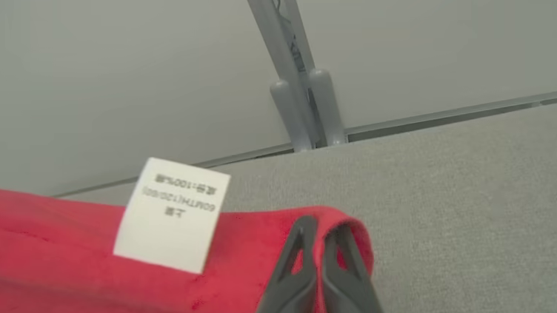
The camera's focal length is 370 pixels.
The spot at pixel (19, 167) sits 89.0 centimeters from the camera.
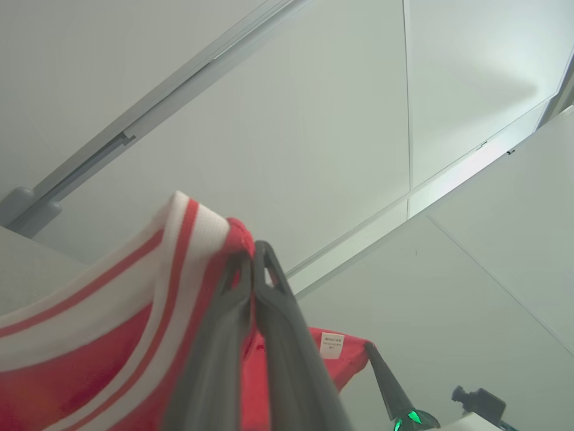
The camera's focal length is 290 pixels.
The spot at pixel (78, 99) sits 53.3 centimeters from the camera.
